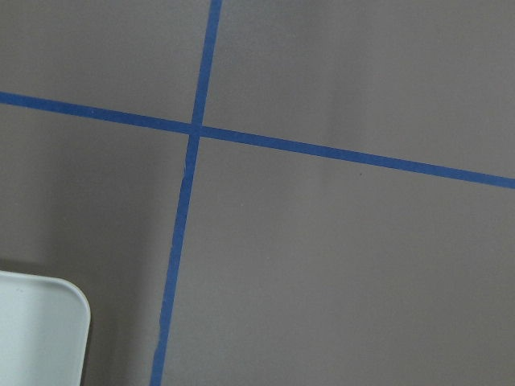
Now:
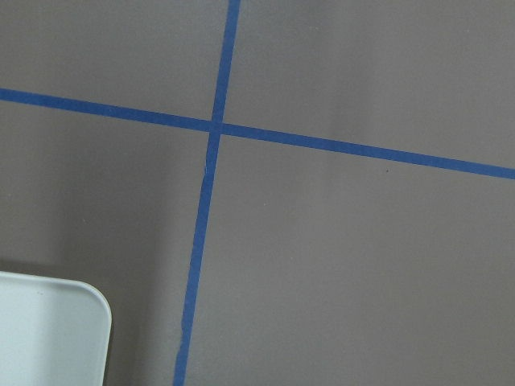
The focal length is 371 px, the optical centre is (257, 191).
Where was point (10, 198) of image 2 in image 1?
out of view
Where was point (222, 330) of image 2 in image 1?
[199, 328]
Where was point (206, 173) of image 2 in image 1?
[185, 174]
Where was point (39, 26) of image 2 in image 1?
[24, 29]
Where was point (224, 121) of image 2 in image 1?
[203, 123]
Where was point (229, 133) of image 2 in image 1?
[209, 136]
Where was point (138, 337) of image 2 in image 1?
[116, 334]
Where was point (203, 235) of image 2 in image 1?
[181, 234]
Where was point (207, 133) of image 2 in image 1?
[186, 136]
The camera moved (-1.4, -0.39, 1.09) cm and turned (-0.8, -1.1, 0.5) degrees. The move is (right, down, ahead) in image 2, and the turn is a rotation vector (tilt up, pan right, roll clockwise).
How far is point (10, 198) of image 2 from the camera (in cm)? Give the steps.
Match in image 1: out of view, so can't triangulate
Depth ≈ 32.0 cm
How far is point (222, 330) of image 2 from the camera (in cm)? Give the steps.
Match in image 1: (199, 328)
Lens distortion: small
Corrected for the turn = (199, 328) rotated by (0.8, 1.1, -0.5) degrees = (208, 322)
Parallax in x = 208 - 222 = -14 px
Pixels from centre = 208 - 257 = -49 px
Depth = (focal length × move right - pixels from centre × move ahead) / parallax = (371 × (-1.4) - (-49) × 1.09) / (-14) = (-519.4 - (-53.41)) / (-14) = -465.99 / (-14) = 33.3 cm
